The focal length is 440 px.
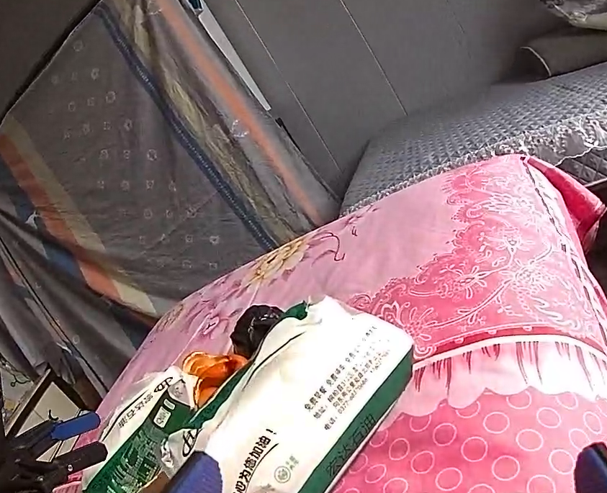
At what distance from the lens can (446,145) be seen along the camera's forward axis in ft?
3.857

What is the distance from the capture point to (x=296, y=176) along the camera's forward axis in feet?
5.506

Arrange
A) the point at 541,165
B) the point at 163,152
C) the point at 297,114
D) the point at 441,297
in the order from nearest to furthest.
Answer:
1. the point at 441,297
2. the point at 541,165
3. the point at 163,152
4. the point at 297,114

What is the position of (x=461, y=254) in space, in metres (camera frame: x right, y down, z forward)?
(0.136, 0.005, 0.367)

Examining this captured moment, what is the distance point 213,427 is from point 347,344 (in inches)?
3.60

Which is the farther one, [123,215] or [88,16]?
[123,215]

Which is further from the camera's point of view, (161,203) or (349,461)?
(161,203)

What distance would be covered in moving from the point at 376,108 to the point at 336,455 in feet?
6.201

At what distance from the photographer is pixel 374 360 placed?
25.4 cm

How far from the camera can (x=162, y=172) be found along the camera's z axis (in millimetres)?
1689

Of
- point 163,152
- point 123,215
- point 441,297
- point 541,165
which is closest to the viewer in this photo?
point 441,297

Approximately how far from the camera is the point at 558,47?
4.563 feet

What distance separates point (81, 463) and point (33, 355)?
2.565 meters

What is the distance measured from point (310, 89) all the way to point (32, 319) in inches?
76.24

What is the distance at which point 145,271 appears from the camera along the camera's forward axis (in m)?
1.900

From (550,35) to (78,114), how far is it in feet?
6.332

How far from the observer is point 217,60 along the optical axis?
1.575 metres

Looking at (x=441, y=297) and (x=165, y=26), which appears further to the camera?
(x=165, y=26)

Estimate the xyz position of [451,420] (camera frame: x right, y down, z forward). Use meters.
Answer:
(0.080, 0.096, 0.221)

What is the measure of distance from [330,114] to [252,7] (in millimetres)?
650

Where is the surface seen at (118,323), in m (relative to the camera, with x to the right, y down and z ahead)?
(-0.940, 0.340, 2.065)

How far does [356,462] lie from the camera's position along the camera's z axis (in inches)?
9.54

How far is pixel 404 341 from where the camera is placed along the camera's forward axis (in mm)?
269
